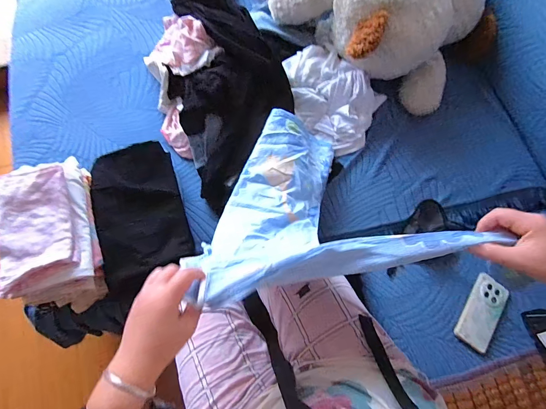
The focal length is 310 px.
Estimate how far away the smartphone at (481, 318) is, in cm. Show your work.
Opposite edges: (497, 281), (467, 345)
Physical span across the line of sight ≈ 15.9 cm
Span in the image = √((497 - 467)² + (345 - 281)²) = 71 px
Distance = focal length · physical span / span in the image = 310 · 15.9 / 71 = 69.4 cm
